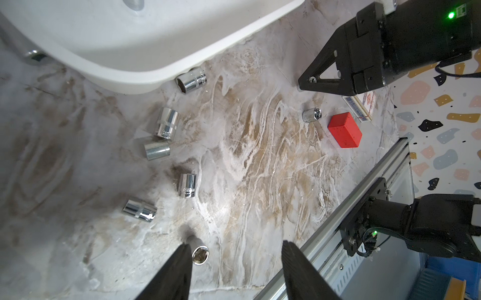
the socket @ (200, 254) observed depth ... 154 millimetres
vertical error from the tool axis to the socket @ (200, 254), wrist view ... down: 56 millimetres
L/R of the socket @ (200, 254) w.r.t. gripper ... left
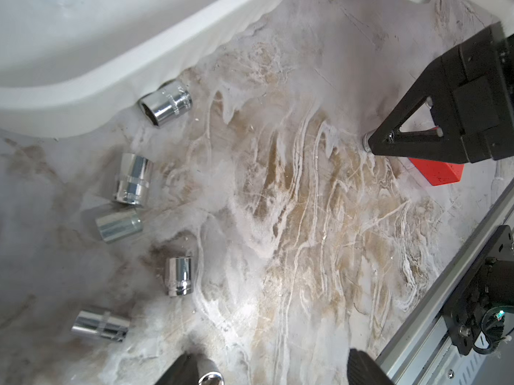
the socket @ (210, 382) observed depth ... 137 millimetres
vertical error from the tool axis to the socket @ (210, 382), wrist view ... down: 46 millimetres
L/R of the socket @ (210, 382) w.r.t. gripper ... left
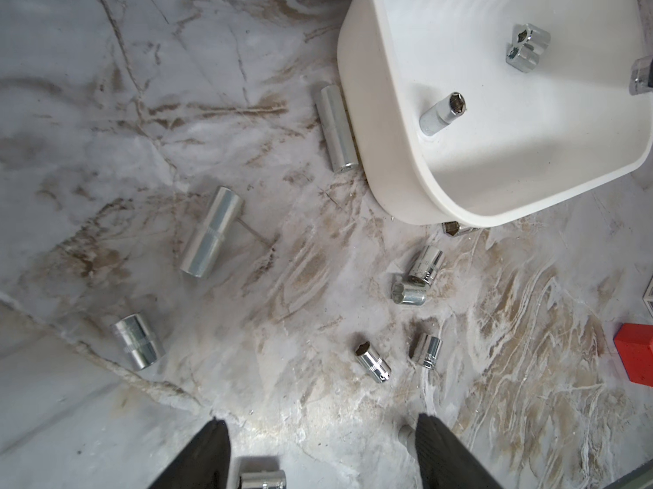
the short socket @ (262, 487) observed depth ... 160 millimetres
vertical error from the tool axis to the short socket @ (262, 487), wrist view ... down: 85 millimetres
L/R of the short socket @ (262, 487) w.r.t. gripper ... left
